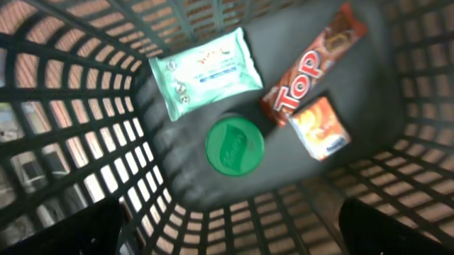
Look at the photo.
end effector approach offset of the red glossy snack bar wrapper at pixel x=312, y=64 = 24.2 centimetres
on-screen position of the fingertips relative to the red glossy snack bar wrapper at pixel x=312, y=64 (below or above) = Below
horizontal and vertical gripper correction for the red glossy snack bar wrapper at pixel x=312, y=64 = Right: 11.2 centimetres, up: 1.4 centimetres
